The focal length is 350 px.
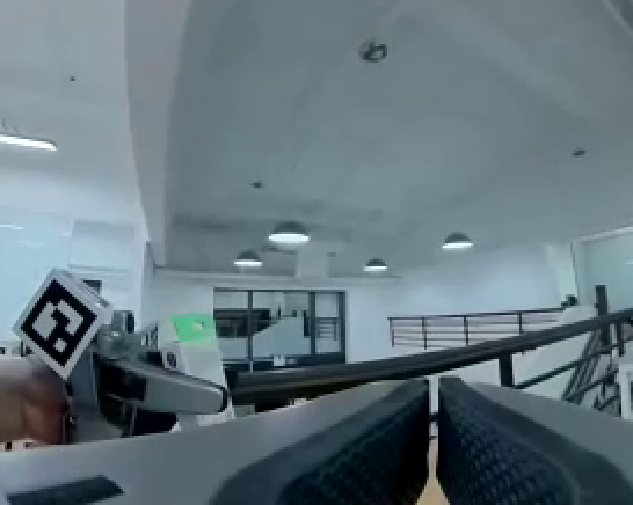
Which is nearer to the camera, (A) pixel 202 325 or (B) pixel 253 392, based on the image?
(A) pixel 202 325

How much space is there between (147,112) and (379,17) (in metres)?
1.952

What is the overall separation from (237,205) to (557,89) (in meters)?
5.079

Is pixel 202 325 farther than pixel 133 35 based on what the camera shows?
No

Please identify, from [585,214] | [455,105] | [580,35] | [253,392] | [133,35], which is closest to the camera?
[253,392]

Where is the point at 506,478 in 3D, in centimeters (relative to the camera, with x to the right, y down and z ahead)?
(4.3, 5.9, 7.3)

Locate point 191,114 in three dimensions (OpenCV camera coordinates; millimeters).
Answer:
(-1484, -1509, 3922)

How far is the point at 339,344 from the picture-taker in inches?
276.28

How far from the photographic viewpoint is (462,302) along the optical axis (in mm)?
5784

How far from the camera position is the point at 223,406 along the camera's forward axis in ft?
0.984

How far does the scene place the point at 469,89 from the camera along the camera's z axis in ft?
10.605

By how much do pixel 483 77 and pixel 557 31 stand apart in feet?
3.023

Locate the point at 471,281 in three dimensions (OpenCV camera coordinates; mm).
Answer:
(2664, 563, 5718)

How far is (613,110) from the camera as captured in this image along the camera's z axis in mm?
3110

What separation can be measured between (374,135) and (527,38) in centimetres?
213.8

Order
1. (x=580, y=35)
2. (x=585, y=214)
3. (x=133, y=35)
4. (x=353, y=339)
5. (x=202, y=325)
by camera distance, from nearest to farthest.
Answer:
(x=202, y=325)
(x=133, y=35)
(x=580, y=35)
(x=585, y=214)
(x=353, y=339)

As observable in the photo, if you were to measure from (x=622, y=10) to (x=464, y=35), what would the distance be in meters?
1.437

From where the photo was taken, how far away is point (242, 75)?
10.860 feet

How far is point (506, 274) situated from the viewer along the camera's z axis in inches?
210.72

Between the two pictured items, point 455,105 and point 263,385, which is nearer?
point 263,385

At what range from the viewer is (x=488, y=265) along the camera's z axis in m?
5.559

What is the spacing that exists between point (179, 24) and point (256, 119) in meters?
2.787

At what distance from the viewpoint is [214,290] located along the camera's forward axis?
738.9cm
